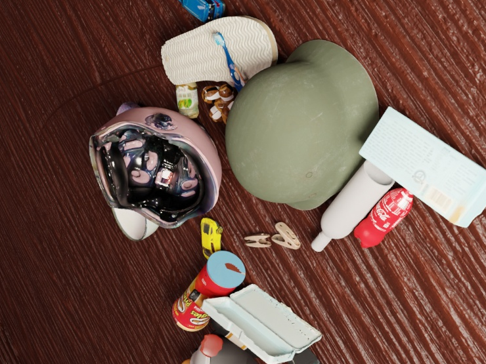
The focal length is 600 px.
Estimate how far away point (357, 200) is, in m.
0.896
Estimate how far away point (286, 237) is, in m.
1.052
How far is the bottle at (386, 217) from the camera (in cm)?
87.0
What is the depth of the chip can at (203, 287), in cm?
126.1
